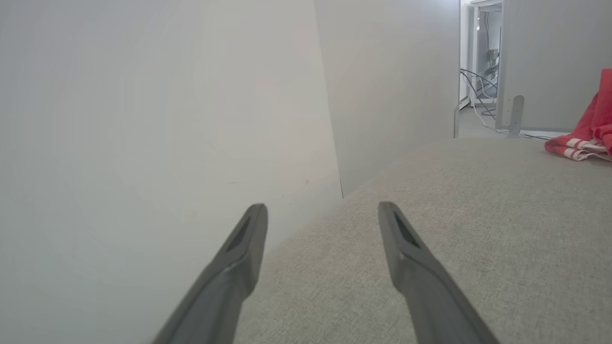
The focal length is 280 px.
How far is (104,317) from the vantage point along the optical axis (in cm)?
35.7

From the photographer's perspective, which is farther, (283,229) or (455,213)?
(283,229)

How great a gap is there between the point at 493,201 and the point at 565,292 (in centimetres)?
12.1

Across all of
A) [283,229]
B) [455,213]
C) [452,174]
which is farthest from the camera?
[283,229]

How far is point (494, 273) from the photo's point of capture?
190mm

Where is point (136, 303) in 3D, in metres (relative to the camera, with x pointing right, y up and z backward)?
(-0.221, -0.171, -0.381)

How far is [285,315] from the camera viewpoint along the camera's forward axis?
204mm

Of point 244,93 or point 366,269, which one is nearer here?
point 366,269

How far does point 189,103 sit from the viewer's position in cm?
39.1

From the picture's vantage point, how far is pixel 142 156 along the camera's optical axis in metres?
0.363

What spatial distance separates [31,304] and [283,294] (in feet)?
0.950

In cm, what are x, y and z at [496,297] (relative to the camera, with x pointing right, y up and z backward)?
(12.2, -8.1, -17.2)

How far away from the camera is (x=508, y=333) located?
15.0 centimetres

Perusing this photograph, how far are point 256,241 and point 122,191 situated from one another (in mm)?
336

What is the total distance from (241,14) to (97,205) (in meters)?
0.322

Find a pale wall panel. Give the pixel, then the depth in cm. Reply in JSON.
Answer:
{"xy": [133, 110], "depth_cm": 34.7}

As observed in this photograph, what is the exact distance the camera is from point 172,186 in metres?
0.394

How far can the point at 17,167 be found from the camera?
28.5 cm
